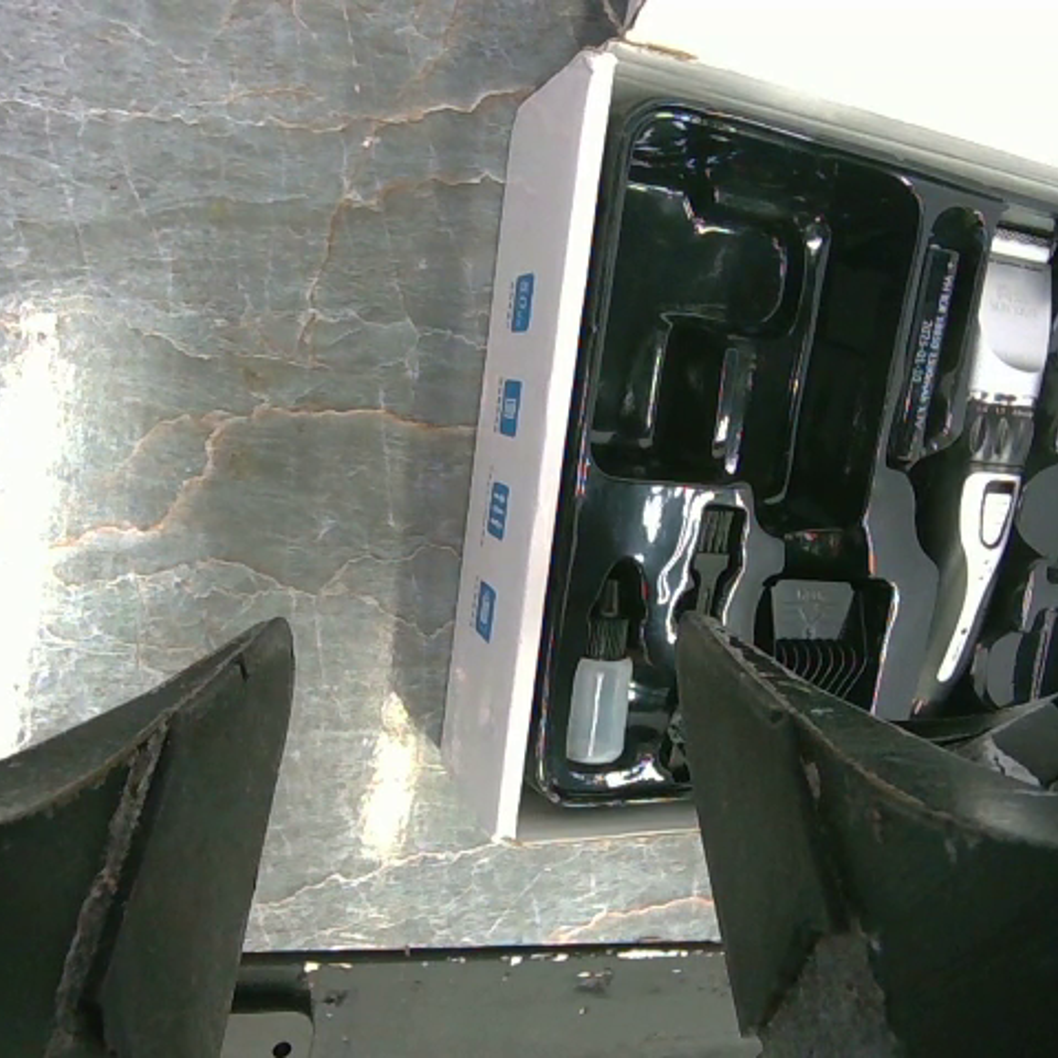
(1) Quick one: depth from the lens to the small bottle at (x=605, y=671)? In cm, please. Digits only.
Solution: 24.7
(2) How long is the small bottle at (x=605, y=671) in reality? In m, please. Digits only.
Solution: 0.054
